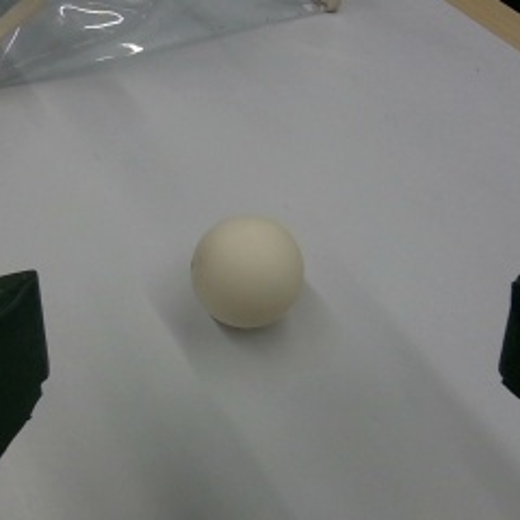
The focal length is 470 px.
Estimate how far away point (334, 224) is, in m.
0.211
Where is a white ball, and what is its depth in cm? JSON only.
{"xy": [248, 263], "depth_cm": 14.9}
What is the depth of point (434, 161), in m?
0.244
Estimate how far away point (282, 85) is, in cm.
26.5
